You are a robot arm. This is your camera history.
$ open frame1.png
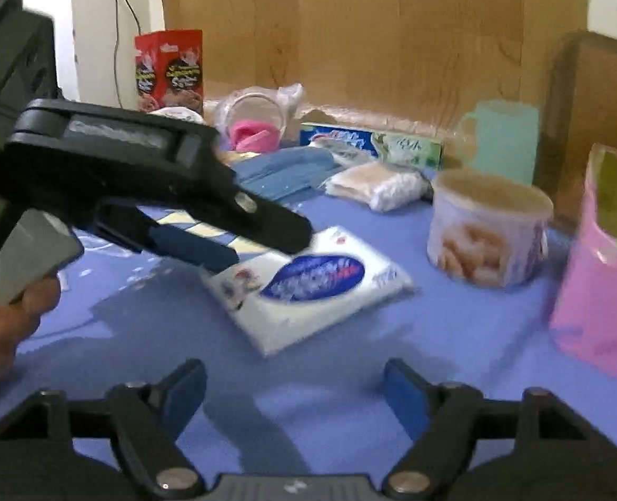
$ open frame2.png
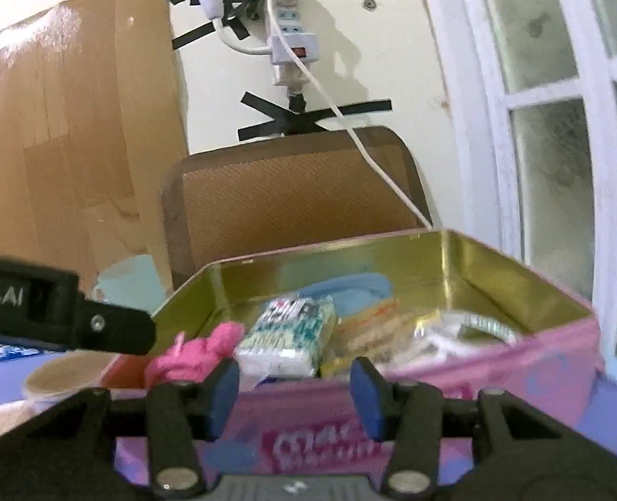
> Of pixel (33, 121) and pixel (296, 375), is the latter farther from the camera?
no
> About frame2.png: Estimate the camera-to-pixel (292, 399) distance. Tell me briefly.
Approximately 16.7cm.
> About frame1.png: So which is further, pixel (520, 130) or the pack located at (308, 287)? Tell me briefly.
I think pixel (520, 130).
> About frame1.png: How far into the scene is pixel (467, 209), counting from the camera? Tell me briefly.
It's about 21.9cm away.
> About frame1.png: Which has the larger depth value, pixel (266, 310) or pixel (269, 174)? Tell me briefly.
Pixel (269, 174) is further away.
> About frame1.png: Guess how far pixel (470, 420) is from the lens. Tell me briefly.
Approximately 7.3cm.
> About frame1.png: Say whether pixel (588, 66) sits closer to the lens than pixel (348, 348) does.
no
